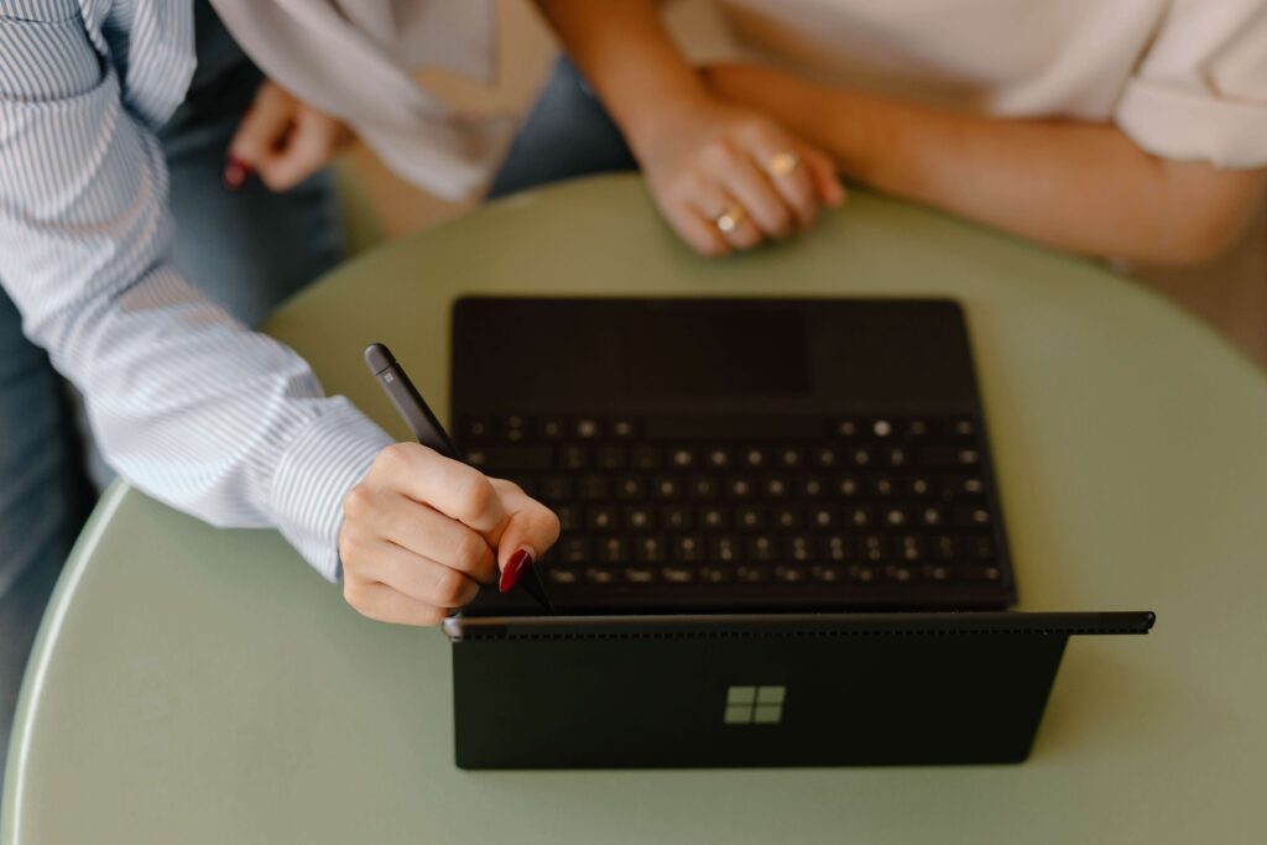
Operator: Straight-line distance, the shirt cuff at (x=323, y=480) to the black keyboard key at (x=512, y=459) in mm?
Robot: 96 mm
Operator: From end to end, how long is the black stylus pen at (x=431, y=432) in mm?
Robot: 140 mm
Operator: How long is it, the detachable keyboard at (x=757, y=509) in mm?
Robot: 261 mm
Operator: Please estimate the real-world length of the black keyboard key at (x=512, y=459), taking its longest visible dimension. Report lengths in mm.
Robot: 42 mm
